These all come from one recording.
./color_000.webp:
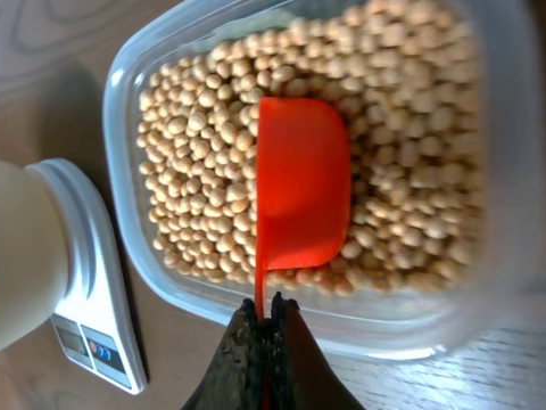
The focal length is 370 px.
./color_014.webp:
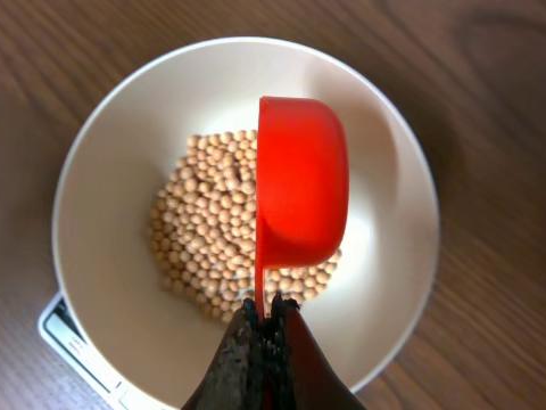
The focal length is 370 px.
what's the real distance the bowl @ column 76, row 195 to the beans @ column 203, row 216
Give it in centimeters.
7.1 cm.
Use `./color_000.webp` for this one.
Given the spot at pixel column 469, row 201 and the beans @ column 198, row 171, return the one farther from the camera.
The beans @ column 198, row 171.
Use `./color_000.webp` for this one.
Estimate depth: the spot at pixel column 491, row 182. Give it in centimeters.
10.0 cm.
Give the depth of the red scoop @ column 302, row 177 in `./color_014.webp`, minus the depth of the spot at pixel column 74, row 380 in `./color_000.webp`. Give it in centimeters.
-34.9 cm.
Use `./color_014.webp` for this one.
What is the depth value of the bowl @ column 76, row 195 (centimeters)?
16.9 cm.
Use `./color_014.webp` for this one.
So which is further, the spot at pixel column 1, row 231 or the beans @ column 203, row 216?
The spot at pixel column 1, row 231.
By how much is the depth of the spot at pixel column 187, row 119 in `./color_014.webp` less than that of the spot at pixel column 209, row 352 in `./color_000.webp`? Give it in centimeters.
6.7 cm.
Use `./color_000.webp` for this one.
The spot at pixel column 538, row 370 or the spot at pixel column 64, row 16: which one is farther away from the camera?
The spot at pixel column 64, row 16.
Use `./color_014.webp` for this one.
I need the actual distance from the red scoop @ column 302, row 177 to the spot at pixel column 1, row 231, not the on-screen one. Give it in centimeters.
27.0 cm.
